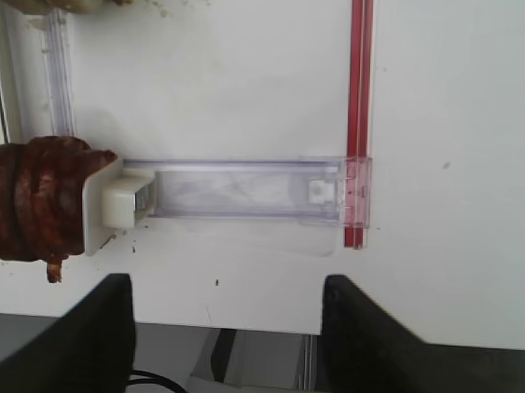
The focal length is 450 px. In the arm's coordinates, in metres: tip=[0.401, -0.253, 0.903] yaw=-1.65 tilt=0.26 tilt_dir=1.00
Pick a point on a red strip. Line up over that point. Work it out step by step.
Red strip: at (362, 6)
Where the gripper would land: (284, 182)
Offset right in the picture ≈ 0.033 m
Offset up in the picture ≈ 0.089 m
Picture right, in the arm's axes = (cos(yaw), sin(yaw)) = (cos(-1.65), sin(-1.65)) = (-0.079, -0.997)
Picture up, in the arm's axes = (-sin(yaw), cos(yaw)) = (0.997, -0.079)
Move = offset right × picture right + offset up × picture up = 0.033 × (-0.079, -0.997) + 0.089 × (0.997, -0.079) = (0.086, -0.040) m
New position = tip + move = (0.401, -0.253) + (0.086, -0.040) = (0.487, -0.293) m
Distance to move = √(0.086² + (-0.040)²) = 0.095 m
Already lined up (within 0.02 m)? 0.095 ≥ 0.02, so no
